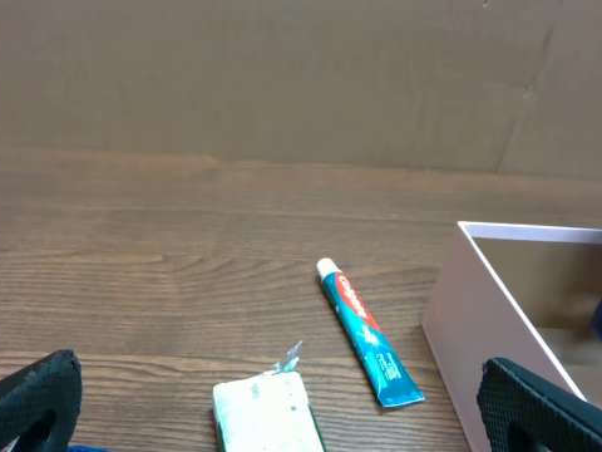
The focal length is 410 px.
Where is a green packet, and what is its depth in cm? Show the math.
Location: (261, 403)
Endpoints: (216, 420), (308, 398)
Apparent size = √((308 - 216)² + (420 - 398)²) = 95 px
Actual size ≈ 5.5 cm
Depth = focal length · actual size / apparent size = 410 · 5.5 / 95 = 23.7 cm
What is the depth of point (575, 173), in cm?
64.1
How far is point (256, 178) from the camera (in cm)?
55.4
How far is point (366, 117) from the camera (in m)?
0.580
